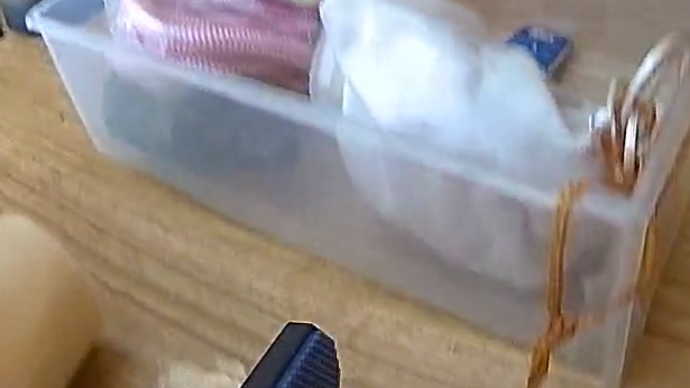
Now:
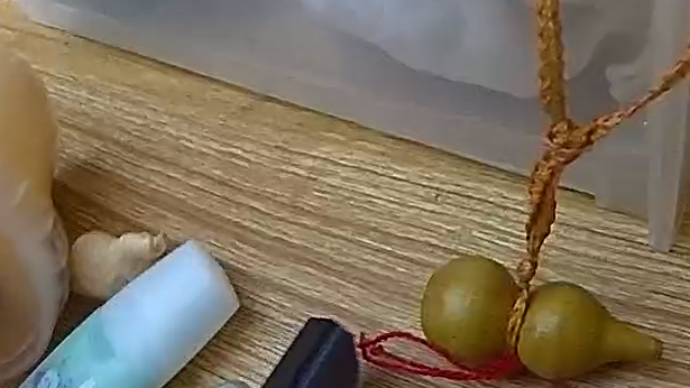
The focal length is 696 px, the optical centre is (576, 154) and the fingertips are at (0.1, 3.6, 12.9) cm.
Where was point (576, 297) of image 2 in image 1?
out of view
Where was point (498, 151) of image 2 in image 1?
[502, 323]
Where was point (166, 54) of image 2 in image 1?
[236, 214]
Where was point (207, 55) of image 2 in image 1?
[272, 220]
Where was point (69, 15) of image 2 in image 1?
[143, 159]
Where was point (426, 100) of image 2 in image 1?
[451, 278]
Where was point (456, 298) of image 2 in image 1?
out of view
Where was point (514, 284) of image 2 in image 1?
out of view
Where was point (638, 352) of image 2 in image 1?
out of view
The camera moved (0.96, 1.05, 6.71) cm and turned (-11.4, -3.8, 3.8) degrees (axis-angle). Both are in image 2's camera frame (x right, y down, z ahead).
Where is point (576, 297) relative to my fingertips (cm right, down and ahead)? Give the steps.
Same point in image 1: out of view, so can't triangulate
Depth ≈ 11.4 cm
Right of the camera = (x - centre x) × depth / focal length = (576 - 576) × 11.4 / 696 = 0.0 cm
Down from the camera = (y - centre y) × depth / focal length = (297 - 154) × 11.4 / 696 = 2.3 cm
From the fingertips = (right, down, depth) - fingertips = (0.0, 2.3, 11.4) - (0.1, 3.6, 12.9) = (-0.1, -1.3, -1.5) cm
Would closing now pinch that exact spot? maybe
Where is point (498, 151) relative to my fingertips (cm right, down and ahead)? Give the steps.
Same point in image 1: (502, 323)
Lens distortion: small
With the camera's turn undone = (502, 323) rotated by (11.4, 3.8, -3.8) degrees = (556, 184)
Disparity in x = 556 - 498 = 58 px
Pixels from centre = 556 - 576 = -20 px
Depth = (focal length × move right - pixels from centre × move ahead) / disparity = (696 × 0.96 - (-20) × 6.71) / 58 = (668.16 - (-134.2)) / 58 = 802.36 / 58 = 13.8 cm
Right of the camera = (x - centre x) × depth / focal length = (498 - 576) × 13.8 / 696 = -1.5 cm
Down from the camera = (y - centre y) × depth / focal length = (151 - 154) × 13.8 / 696 = -0.1 cm
From the fingertips = (right, down, depth) - fingertips = (-1.5, -0.1, 13.8) - (0.1, 3.6, 12.9) = (-1.6, -3.7, 0.9) cm
Would closing now pinch that exact spot? no
